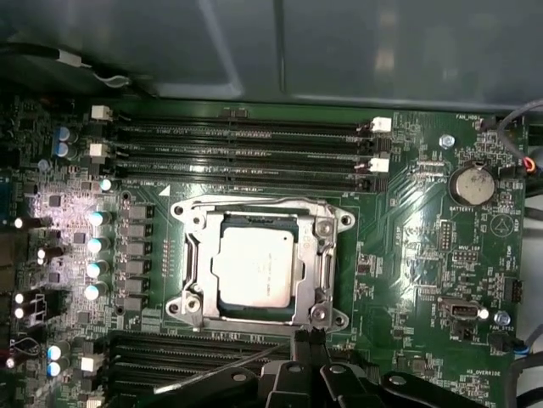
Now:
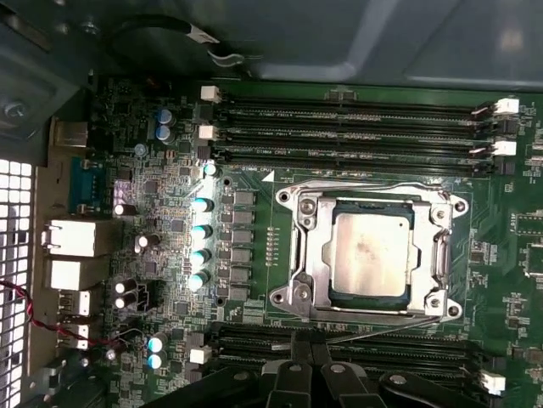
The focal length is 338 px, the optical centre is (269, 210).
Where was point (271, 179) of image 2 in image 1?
[167, 194]
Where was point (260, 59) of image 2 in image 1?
[152, 79]
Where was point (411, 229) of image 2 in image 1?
[295, 242]
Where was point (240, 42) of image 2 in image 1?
[123, 65]
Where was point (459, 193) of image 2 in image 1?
[347, 207]
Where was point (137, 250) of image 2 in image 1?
[40, 261]
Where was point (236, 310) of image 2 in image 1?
[134, 319]
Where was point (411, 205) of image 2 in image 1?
[296, 219]
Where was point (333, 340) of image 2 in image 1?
[227, 349]
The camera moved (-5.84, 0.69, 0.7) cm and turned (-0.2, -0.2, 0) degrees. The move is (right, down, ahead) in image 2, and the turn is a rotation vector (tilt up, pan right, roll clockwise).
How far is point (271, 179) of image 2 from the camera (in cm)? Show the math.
In image 1: (167, 194)
Lens distortion: small
Corrected for the turn = (167, 194) rotated by (0.2, 0.2, 0) degrees = (168, 193)
Shift in x = 168 − 271 = -103 px
Pixels from centre = 168 − 269 = -101 px
Depth = (focal length × move right − pixels from centre × move ahead) ÷ shift = (338 × (-5.84) − (-101) × 0.7) ÷ (-103) = (-1973.92 − (-70.7)) ÷ (-103) = -1903.22 ÷ (-103) = 18.5 cm
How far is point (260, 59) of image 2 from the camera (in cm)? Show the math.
In image 1: (152, 79)
Lens distortion: small
Corrected for the turn = (152, 79) rotated by (0.2, 0.2, 0) degrees = (153, 78)
Shift in x = 153 − 260 = -107 px
Pixels from centre = 153 − 269 = -116 px
Depth = (focal length × move right − pixels from centre × move ahead) ÷ shift = (338 × (-5.84) − (-116) × 0.7) ÷ (-107) = (-1973.92 − (-81.2)) ÷ (-107) = -1892.72 ÷ (-107) = 17.7 cm
